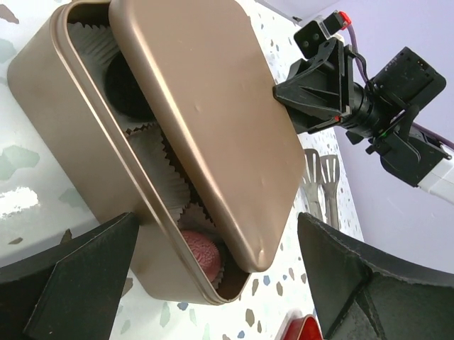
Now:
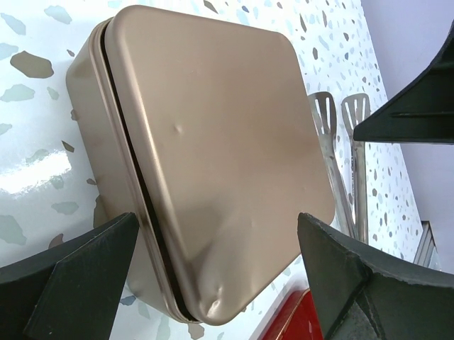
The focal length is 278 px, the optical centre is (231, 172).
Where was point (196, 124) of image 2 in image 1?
[265, 152]
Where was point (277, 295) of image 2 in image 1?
[282, 321]
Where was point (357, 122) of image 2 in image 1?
[329, 178]
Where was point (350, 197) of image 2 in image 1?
hidden
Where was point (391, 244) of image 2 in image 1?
hidden
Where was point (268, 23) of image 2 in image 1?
hidden
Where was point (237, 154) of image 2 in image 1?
[284, 179]
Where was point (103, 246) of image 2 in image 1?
on the gripper
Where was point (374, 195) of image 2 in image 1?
hidden
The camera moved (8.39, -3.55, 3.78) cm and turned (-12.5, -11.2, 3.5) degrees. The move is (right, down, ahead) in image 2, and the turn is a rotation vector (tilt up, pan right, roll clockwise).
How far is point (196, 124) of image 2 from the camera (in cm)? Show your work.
In image 1: (265, 152)
Lens distortion: small
Without the rotation = (265, 152) rotated by (12.5, 11.2, -3.5) degrees = (322, 82)
Parallax in x = 322 − 196 = 126 px
Pixels from centre = 322 − 231 = 91 px
Depth = (focal length × move right − pixels from centre × move ahead) ÷ parallax = (278 × 8.39 − 91 × 3.78) ÷ 126 = (2332.42 − 343.98) ÷ 126 = 1988.44 ÷ 126 = 15.8 cm
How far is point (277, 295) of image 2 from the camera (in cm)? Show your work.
In image 1: (282, 321)
Lens distortion: small
Without the rotation = (282, 321) rotated by (12.5, 11.2, -3.5) degrees = (341, 251)
Parallax in x = 341 − 277 = 64 px
Pixels from centre = 341 − 231 = 110 px
Depth = (focal length × move right − pixels from centre × move ahead) ÷ parallax = (278 × 8.39 − 110 × 3.78) ÷ 64 = (2332.42 − 415.8) ÷ 64 = 1916.62 ÷ 64 = 29.9 cm
